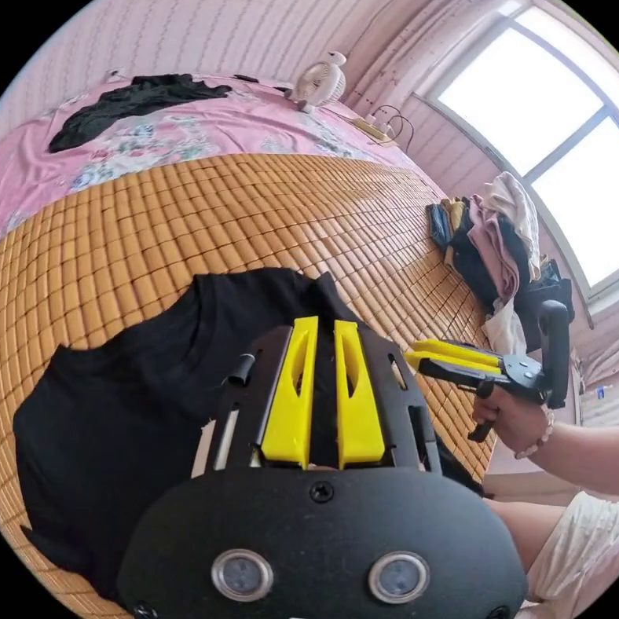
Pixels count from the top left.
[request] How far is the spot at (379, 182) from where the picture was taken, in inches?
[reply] Approximately 24.9 in.
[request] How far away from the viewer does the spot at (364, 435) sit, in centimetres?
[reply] It's roughly 6.2 cm from the lens.
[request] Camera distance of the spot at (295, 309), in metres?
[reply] Roughly 0.300 m.
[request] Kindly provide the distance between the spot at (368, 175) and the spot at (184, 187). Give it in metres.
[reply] Estimated: 0.555 m.
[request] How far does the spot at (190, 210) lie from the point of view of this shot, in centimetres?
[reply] 30.8 cm, roughly.
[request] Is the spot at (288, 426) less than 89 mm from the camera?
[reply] yes
